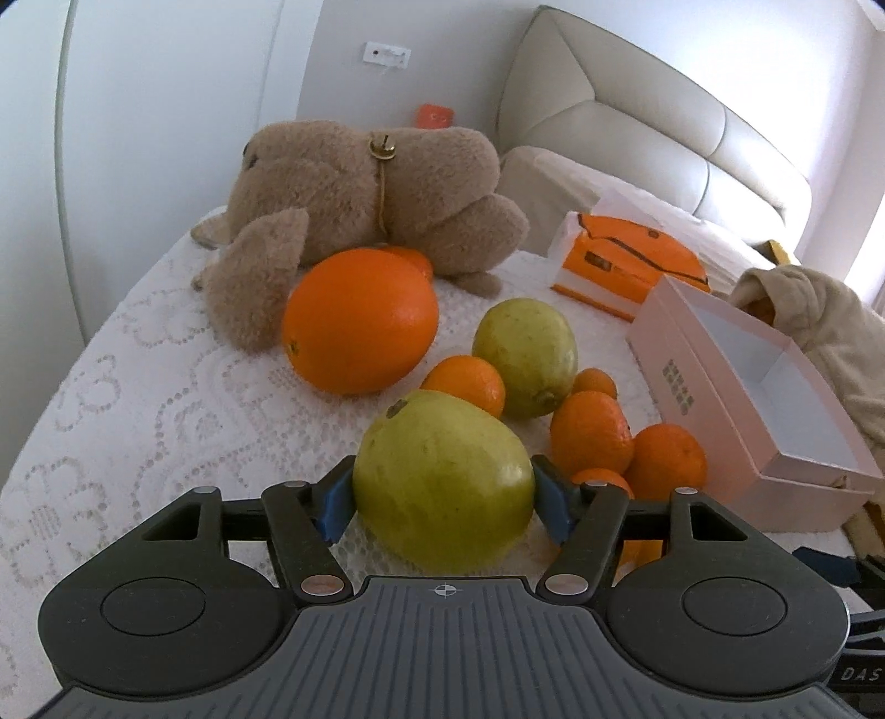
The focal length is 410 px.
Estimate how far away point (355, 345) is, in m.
0.176
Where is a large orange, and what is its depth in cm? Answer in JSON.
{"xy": [359, 319], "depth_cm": 17.5}
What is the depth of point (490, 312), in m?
0.223
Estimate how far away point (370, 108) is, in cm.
136.3
